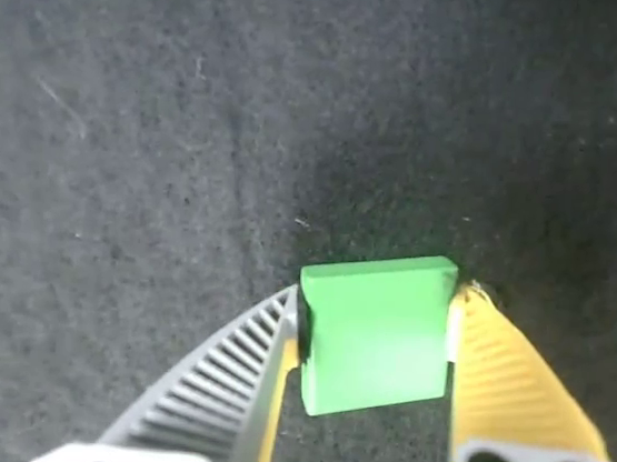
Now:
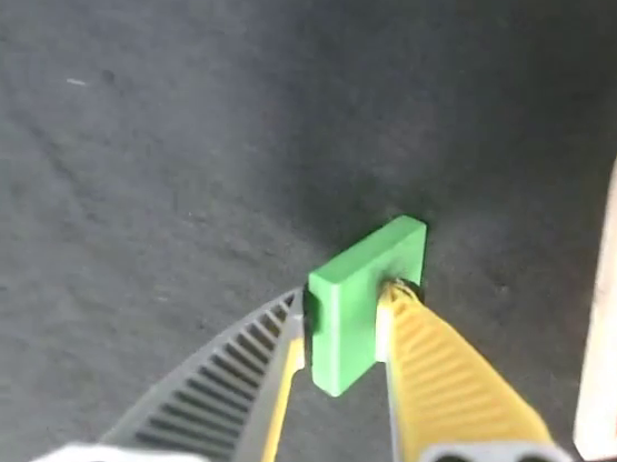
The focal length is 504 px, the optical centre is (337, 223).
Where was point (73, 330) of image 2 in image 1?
out of view
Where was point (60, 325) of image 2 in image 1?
hidden
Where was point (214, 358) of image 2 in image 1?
on the gripper
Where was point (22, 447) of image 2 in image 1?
out of view
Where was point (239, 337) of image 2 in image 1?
on the gripper
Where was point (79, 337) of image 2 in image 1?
out of view
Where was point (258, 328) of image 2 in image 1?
on the gripper
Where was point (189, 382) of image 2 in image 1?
on the gripper
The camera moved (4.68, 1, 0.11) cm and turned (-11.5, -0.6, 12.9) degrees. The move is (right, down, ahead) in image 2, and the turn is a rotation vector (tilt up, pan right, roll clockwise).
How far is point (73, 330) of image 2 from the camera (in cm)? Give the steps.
In image 1: out of view, so can't triangulate
Depth ~ 12.9 cm
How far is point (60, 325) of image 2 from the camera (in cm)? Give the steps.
In image 1: hidden, so can't triangulate
Depth ~ 12.8 cm
